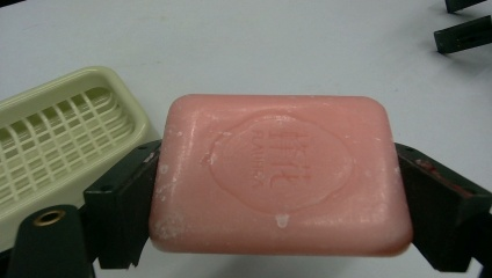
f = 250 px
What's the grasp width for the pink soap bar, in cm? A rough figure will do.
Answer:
approximately 5cm
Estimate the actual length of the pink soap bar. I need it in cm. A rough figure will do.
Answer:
approximately 7cm
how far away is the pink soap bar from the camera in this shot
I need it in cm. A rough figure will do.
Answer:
approximately 7cm
